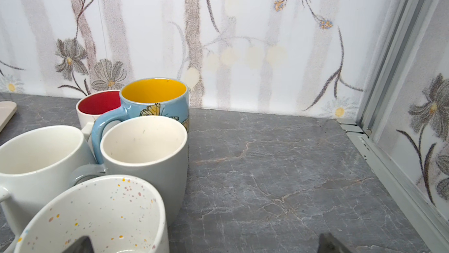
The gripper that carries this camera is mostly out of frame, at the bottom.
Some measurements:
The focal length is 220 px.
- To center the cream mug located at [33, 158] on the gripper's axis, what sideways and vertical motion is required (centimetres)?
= left 18.6 and down 5.7
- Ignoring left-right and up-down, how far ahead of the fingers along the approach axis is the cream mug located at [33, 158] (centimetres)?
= 14.2
